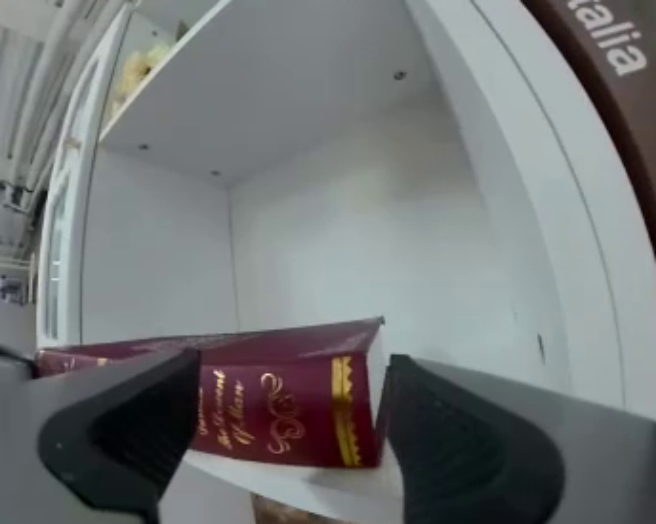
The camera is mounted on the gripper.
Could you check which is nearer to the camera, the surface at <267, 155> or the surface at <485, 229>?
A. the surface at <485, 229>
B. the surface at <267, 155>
A
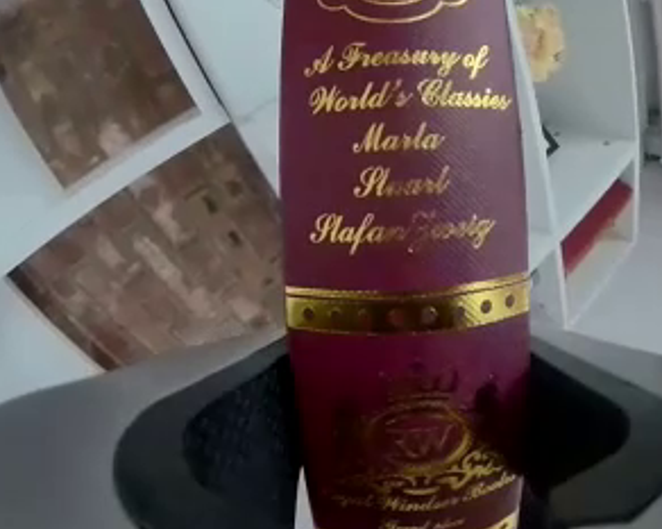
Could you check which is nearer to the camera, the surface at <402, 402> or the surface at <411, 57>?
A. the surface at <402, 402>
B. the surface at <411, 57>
B
